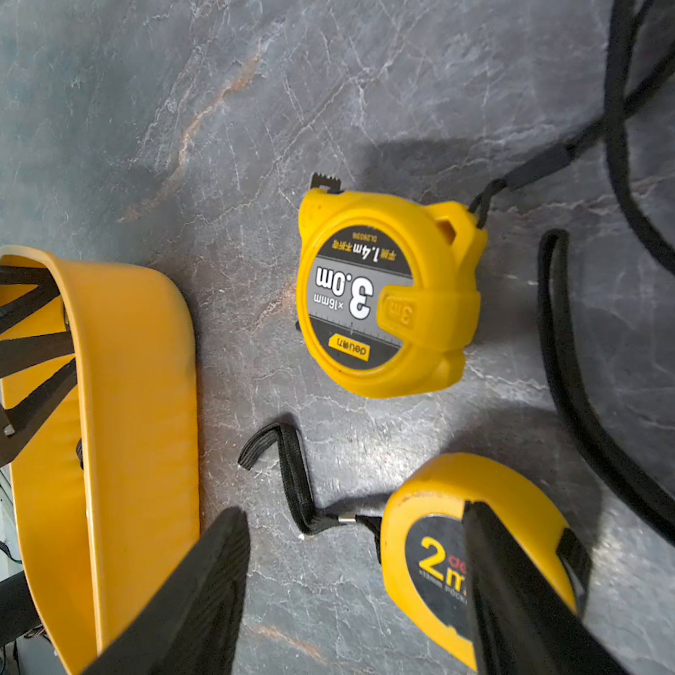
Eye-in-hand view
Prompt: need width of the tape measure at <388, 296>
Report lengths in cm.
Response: 5.9 centimetres

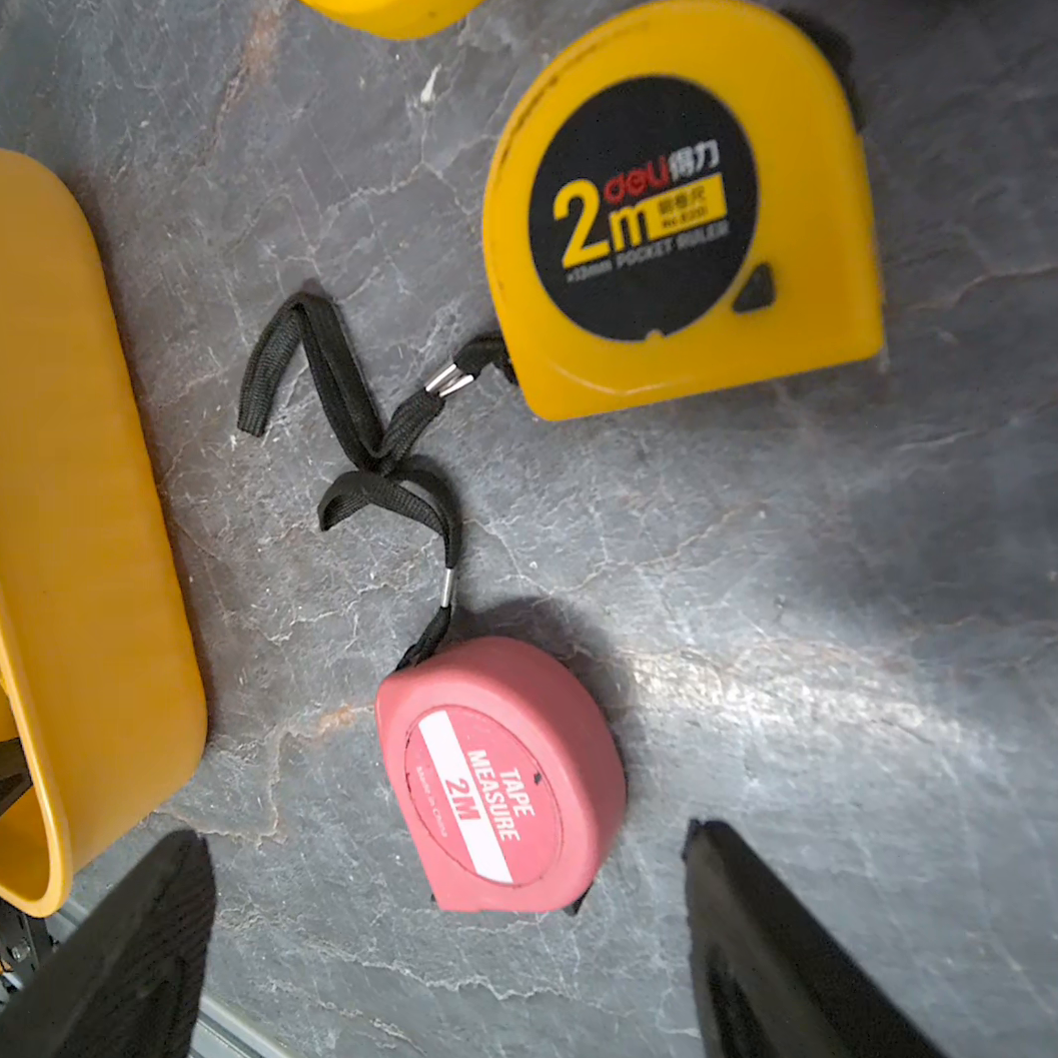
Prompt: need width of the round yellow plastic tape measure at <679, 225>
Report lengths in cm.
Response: 5.6 centimetres

